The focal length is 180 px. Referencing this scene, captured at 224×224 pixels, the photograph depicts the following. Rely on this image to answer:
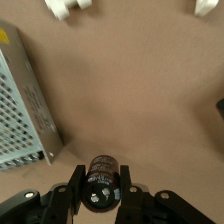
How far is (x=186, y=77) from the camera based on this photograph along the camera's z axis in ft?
0.540

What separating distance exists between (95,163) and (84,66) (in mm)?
88

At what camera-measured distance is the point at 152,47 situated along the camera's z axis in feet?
0.527

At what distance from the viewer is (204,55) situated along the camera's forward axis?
159 mm

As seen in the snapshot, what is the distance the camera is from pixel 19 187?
204mm

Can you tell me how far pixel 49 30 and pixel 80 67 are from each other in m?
0.043

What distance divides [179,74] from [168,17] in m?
0.050

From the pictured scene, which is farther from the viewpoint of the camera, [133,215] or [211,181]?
[211,181]

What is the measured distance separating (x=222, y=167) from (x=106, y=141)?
0.123 m

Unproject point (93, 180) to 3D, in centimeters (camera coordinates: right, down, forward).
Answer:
(-1.3, 4.8, 12.6)

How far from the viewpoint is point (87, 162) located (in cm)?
19.1

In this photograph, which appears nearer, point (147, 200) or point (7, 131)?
point (147, 200)

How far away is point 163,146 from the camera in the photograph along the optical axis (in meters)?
0.181

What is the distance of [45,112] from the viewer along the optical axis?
0.563 feet

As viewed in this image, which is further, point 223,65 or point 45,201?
point 223,65

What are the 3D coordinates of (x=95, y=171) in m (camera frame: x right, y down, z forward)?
(-0.012, 0.044, 0.134)

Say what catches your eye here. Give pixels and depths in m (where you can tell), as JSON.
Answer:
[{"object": "capacitor", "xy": [100, 181], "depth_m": 0.125}, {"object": "mesh box", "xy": [0, 102]}]

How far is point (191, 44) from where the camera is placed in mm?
158
